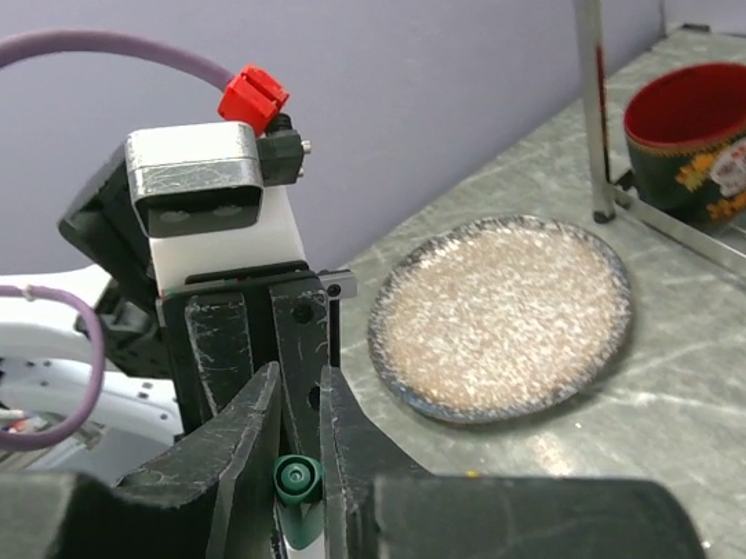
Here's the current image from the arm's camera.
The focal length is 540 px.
Prompt: In image coordinates, must the glossy red mug move up or down to reach the round speckled plate near x=502, y=316?
Response: Down.

Prompt: width of the round speckled plate near x=502, y=316 less than 200 millimetres? Reply YES or NO.
Response: NO.

Prompt: The round speckled plate near x=502, y=316 is fixed in place; which horizontal direction should the glossy red mug be shifted to reach it?
Response: Left.

